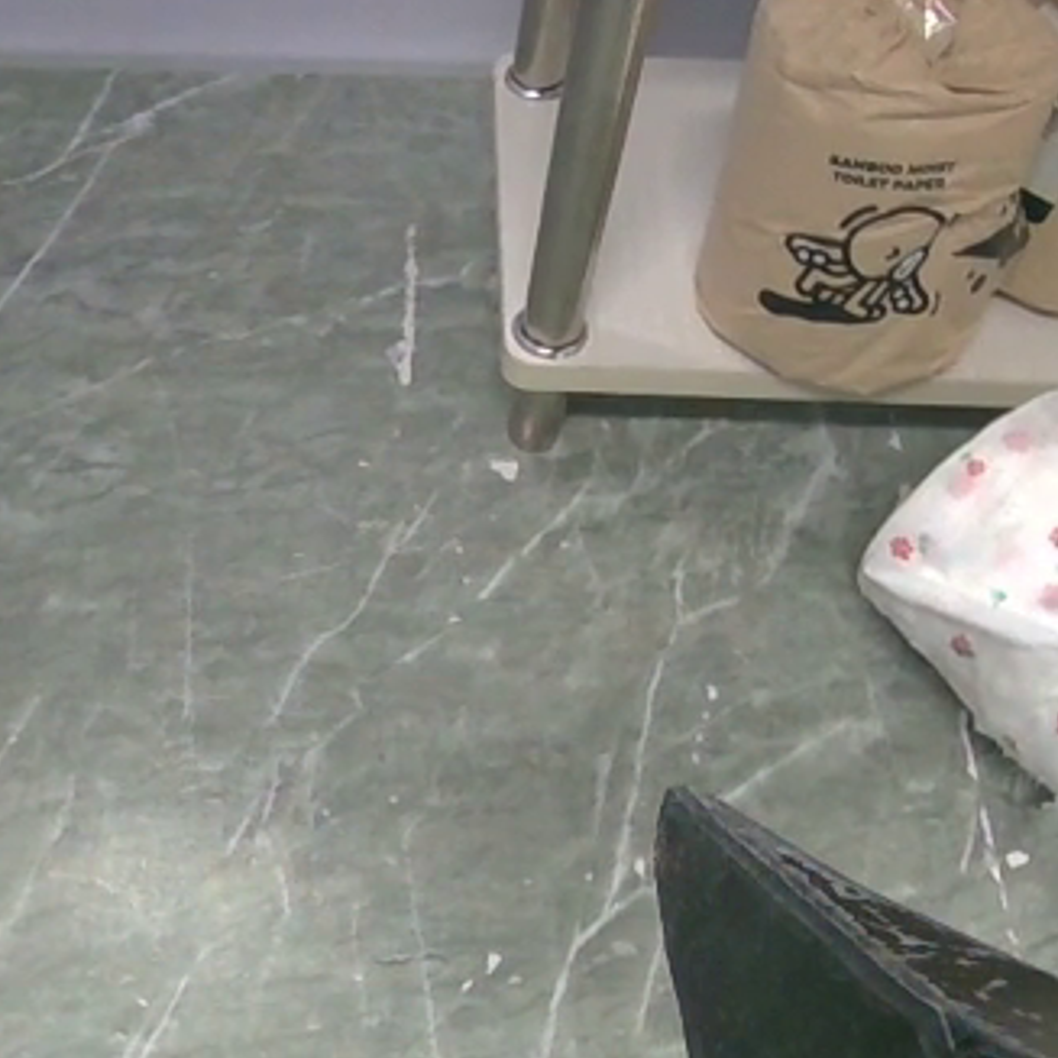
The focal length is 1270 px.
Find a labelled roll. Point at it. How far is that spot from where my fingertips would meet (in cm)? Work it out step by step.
Where the fingertips would meet: pixel (366, 818), depth ~ 14.9 cm
Labelled roll: pixel (901, 76), depth ~ 40.4 cm
Ahead = object depth - fingertip depth = 40.4 - 14.9 = 25.5 cm
Right of the fingertips ~ 17.4 cm
Down from the fingertips ~ -20.6 cm
Total distance = sqrt(ahead**2 + right**2 + down**2) = sqrt(25.5**2 + 17.4**2 + (-20.6)**2) = 37.1 cm
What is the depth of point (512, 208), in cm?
55.9
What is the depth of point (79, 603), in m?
0.53
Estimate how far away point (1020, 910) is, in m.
0.47
